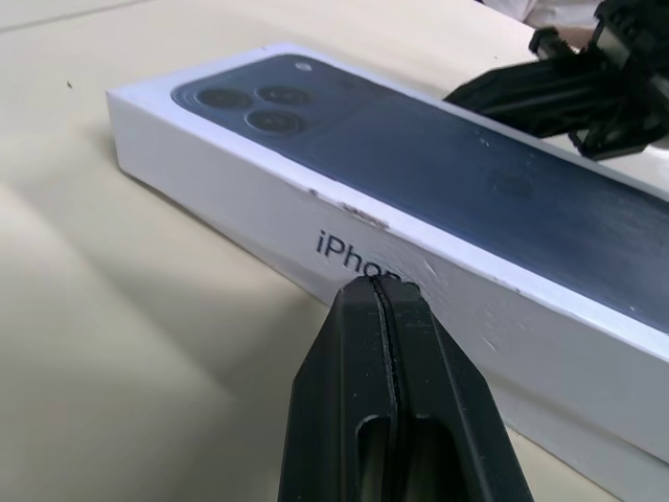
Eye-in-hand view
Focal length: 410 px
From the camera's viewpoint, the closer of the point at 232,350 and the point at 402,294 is the point at 402,294.
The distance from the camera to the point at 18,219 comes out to 12 centimeters.
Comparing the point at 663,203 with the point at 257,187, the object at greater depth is the point at 663,203.
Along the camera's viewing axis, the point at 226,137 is 11 centimeters out.
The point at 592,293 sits 9 centimeters from the camera.
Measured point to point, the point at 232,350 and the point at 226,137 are 6 centimeters apart.
